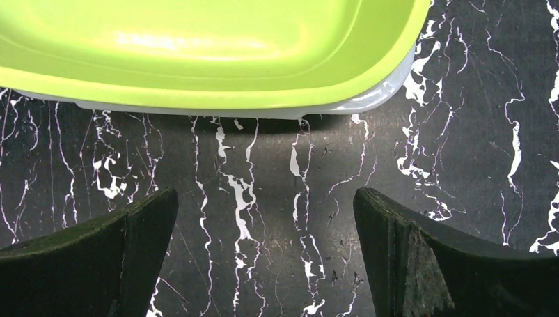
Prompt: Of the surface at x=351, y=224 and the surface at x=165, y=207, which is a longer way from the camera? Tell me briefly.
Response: The surface at x=351, y=224.

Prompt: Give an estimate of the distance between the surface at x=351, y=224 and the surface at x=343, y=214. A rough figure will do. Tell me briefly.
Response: Roughly 12 millimetres.

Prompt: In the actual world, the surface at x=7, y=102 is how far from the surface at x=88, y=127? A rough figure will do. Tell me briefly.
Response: It comes to 89 millimetres.

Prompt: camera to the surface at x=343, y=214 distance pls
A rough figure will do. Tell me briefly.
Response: The camera is 281 millimetres from the surface at x=343, y=214.

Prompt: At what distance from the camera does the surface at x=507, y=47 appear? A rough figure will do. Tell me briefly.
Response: Around 263 millimetres.

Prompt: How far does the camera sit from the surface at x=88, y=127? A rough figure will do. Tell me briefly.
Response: Roughly 297 millimetres.

